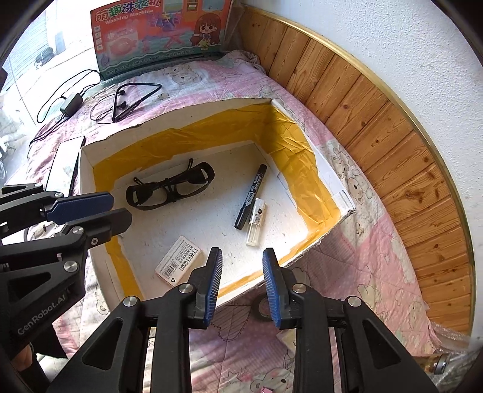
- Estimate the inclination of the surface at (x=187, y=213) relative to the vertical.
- 90°.
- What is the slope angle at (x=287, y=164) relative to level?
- 89°.
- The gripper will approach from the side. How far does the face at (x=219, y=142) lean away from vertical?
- 5°.
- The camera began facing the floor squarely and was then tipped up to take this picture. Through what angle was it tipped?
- 29°.
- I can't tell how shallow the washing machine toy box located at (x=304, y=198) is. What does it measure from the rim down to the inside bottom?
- 111 mm.
